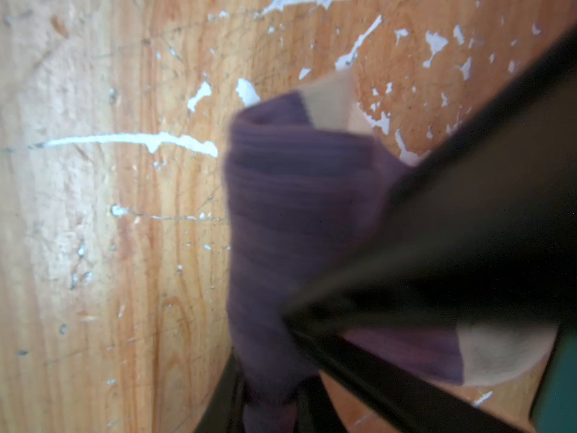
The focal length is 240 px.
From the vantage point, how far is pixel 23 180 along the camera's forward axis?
6.5 cm

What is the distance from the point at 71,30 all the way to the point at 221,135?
0.049 m

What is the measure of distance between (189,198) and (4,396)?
8.5 centimetres

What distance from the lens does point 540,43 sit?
14.5 cm

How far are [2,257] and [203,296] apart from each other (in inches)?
2.44

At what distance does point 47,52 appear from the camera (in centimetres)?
6.1

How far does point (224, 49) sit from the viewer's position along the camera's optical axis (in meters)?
0.080

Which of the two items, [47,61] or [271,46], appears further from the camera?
[271,46]

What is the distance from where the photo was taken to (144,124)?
7.4 cm

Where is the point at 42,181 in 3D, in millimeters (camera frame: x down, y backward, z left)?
(-10, -66, 74)

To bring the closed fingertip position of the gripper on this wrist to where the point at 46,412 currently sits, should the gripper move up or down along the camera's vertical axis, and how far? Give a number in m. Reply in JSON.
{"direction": "down", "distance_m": 0.017}

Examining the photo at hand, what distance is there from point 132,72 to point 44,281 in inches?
2.69

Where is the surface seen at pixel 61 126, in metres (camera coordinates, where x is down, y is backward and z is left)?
(-0.025, -0.066, 0.068)

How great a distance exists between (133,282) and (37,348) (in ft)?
0.115

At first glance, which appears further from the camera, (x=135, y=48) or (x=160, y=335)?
(x=160, y=335)

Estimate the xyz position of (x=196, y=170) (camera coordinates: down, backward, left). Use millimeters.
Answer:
(-16, -84, 33)

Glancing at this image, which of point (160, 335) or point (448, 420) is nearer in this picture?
point (448, 420)

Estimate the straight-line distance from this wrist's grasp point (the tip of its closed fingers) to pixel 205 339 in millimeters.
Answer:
26

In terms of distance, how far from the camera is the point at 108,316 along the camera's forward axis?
0.267 feet

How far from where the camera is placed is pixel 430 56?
114 mm

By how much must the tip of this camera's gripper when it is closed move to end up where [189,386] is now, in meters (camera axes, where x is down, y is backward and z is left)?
(0.018, -0.004, 0.032)

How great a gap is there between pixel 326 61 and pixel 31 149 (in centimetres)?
10.3

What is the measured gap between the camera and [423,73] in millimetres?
115

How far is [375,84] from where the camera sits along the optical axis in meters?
0.105

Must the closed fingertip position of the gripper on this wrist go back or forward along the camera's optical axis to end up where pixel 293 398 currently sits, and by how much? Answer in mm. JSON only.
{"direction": "back", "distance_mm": 29}
